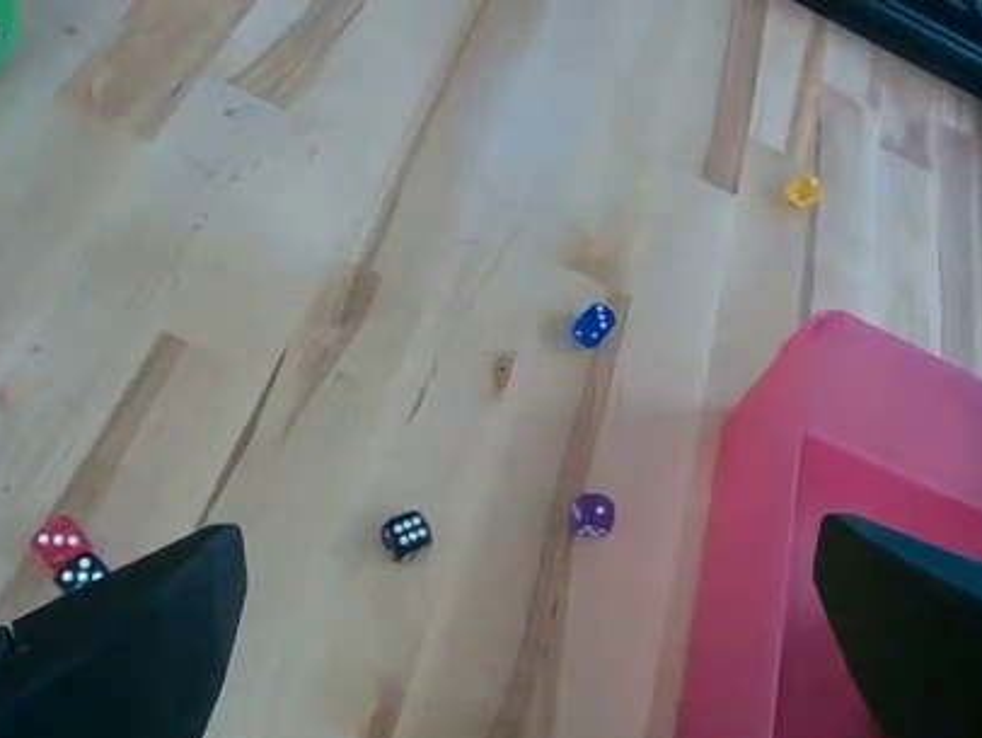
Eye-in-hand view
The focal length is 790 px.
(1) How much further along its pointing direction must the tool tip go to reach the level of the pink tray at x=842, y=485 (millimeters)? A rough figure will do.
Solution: Around 233 millimeters.
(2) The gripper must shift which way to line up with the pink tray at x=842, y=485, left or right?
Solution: Right.
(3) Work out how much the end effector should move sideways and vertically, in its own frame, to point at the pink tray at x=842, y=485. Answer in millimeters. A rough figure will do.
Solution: Right by 158 millimeters, down by 92 millimeters.
